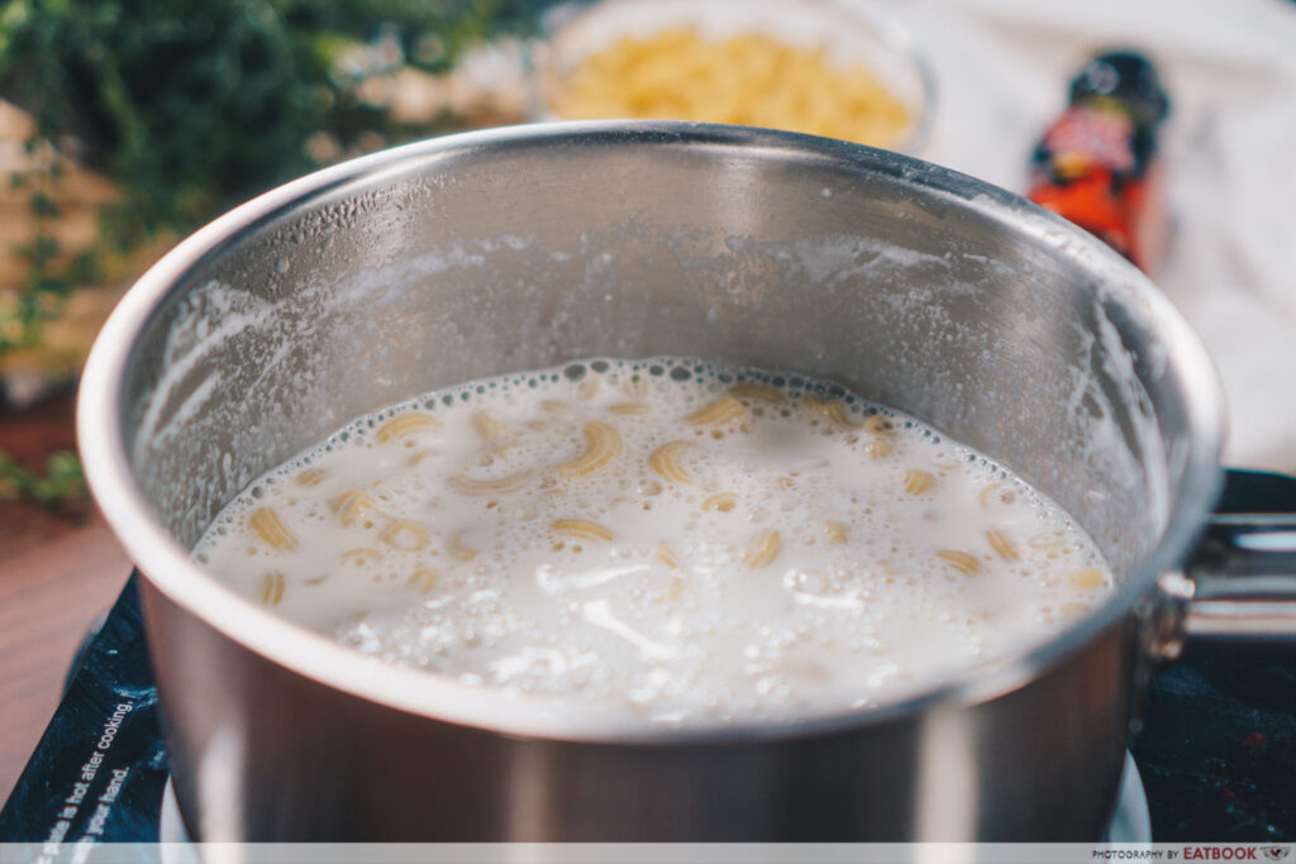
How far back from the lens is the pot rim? 11.1 inches.
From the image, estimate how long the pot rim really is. 7.3 inches.
